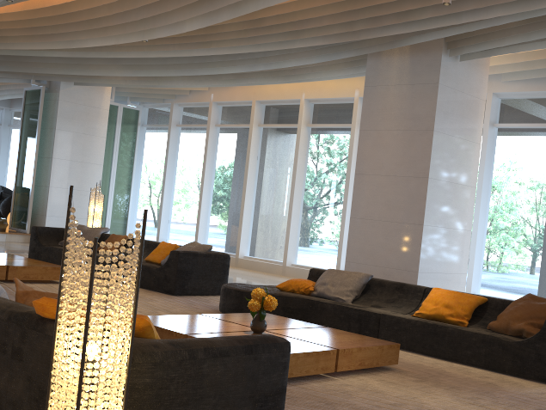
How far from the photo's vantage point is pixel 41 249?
12.0 metres

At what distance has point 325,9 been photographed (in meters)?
9.66

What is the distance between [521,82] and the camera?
38.5 feet

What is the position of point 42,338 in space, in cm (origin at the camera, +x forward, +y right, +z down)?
(350, -104, 60)

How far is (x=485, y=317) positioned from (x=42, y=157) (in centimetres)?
1217

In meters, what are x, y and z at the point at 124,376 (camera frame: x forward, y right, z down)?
(2.48, -0.48, 0.55)

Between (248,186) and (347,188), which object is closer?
(347,188)

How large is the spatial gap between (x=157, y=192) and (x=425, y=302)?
11.8m

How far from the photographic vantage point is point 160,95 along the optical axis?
18010 mm

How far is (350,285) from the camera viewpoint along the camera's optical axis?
825 cm

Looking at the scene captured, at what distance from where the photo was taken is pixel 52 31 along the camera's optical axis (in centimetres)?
1244

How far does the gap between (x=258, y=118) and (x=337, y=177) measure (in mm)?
2533

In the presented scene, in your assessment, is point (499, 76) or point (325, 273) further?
point (499, 76)

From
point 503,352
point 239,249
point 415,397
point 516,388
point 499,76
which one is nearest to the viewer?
point 415,397

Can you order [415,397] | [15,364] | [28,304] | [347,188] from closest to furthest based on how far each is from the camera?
[15,364], [28,304], [415,397], [347,188]

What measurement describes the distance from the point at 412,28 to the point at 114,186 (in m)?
11.0

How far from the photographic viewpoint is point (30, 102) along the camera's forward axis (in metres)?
17.2

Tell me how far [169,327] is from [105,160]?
12808mm

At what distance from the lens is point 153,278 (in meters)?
10.0

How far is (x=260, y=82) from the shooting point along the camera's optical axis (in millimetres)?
13761

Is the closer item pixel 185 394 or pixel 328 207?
pixel 185 394

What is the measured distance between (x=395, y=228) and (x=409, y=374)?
4.34 m

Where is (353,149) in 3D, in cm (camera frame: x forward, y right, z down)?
(1403, 149, -101)
